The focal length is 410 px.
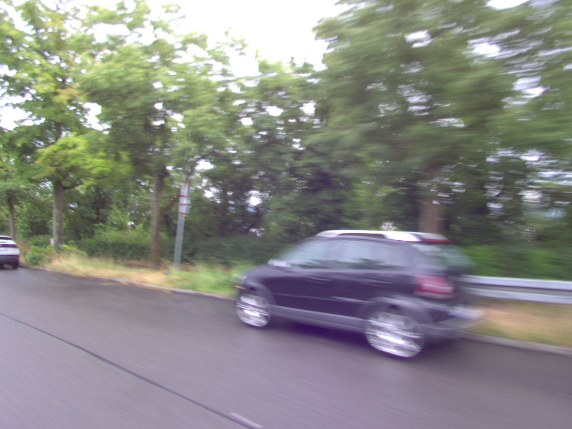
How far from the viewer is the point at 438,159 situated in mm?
7232

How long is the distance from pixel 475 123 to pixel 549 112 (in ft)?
3.99

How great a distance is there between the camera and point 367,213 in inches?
567

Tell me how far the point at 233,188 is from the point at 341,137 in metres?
10.1

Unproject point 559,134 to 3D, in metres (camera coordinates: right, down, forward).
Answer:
(3.66, -1.04, 5.56)

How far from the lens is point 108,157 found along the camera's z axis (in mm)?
13240

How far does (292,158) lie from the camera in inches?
493

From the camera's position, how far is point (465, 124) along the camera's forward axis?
762cm

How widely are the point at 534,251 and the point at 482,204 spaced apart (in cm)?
204

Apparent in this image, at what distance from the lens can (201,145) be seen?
11.8 metres

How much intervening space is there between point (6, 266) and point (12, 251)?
3.30 feet

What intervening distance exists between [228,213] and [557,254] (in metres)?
13.3

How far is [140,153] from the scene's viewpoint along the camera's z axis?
44.1ft

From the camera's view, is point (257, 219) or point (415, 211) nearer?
point (415, 211)

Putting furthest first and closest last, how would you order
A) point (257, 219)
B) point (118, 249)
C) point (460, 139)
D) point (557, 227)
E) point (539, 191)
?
point (118, 249) → point (257, 219) → point (539, 191) → point (557, 227) → point (460, 139)

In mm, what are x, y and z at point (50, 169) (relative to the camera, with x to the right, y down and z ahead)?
(-9995, -1843, 17608)

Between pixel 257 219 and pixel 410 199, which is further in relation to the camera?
pixel 257 219

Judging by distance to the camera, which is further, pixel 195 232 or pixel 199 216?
pixel 195 232

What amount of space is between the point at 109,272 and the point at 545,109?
1370cm

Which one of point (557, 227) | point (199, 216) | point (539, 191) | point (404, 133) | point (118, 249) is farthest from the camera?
point (118, 249)

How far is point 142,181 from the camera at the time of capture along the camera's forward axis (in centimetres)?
1597

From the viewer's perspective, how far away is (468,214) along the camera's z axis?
488 inches

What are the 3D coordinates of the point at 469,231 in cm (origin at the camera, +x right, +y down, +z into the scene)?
(602, 55, 1349)
